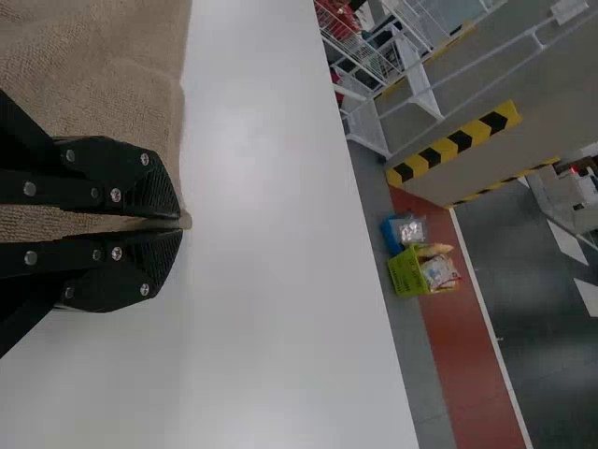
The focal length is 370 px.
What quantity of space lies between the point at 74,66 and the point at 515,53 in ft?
7.15

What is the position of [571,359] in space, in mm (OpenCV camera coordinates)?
(2688, 1380, 3655)

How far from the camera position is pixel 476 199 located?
3514 mm

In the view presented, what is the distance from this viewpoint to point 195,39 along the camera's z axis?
34.8cm

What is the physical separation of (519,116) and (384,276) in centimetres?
106.9

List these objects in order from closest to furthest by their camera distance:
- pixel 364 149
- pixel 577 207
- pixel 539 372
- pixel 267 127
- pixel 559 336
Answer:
pixel 267 127 < pixel 364 149 < pixel 539 372 < pixel 559 336 < pixel 577 207

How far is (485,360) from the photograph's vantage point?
2.34 meters

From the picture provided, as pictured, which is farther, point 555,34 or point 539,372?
point 539,372

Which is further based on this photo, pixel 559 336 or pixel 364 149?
pixel 559 336

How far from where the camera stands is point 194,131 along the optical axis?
0.988 feet

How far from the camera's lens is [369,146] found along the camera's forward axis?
220.7cm

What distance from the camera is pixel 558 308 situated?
408.7 centimetres

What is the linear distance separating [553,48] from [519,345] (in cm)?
215.7

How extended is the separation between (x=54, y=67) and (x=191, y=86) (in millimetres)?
112

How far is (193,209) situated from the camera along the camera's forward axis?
0.27 meters

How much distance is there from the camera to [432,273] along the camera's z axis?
178.4 cm

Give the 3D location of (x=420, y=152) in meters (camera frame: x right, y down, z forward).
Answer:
(0.703, -0.421, 2.198)
